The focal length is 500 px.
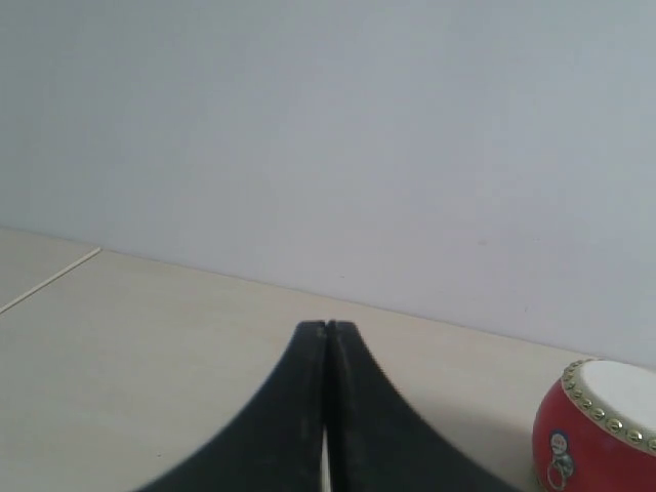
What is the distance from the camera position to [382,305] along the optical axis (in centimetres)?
64.9

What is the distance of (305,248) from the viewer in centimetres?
63.4

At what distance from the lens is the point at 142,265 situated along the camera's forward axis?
2.100 ft

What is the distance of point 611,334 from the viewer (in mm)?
616

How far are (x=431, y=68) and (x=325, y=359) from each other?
0.48 metres

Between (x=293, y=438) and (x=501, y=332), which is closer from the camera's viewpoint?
(x=293, y=438)

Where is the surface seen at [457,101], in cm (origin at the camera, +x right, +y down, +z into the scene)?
(13.9, -12.9, 53.7)

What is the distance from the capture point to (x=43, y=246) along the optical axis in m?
0.64

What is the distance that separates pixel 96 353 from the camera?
0.47 meters

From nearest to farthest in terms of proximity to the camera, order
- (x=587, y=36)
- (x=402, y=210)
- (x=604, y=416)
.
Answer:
1. (x=604, y=416)
2. (x=587, y=36)
3. (x=402, y=210)

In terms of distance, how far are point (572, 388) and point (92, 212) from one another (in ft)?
1.90

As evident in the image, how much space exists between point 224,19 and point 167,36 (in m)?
0.07

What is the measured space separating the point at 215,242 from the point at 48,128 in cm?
24.3

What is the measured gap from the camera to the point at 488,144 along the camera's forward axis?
550 millimetres

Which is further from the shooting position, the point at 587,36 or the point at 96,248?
the point at 96,248

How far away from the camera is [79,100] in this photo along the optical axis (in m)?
0.60

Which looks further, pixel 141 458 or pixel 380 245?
pixel 380 245

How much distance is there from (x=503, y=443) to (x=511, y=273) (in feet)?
0.71

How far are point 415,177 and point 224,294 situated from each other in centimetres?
26.5

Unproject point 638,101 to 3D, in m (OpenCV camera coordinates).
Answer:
(0.313, -0.122, 0.512)

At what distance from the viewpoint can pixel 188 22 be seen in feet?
1.79

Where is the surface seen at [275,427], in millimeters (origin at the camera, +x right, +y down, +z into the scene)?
(-7, 30, 73)

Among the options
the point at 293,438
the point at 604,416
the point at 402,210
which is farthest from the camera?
the point at 402,210
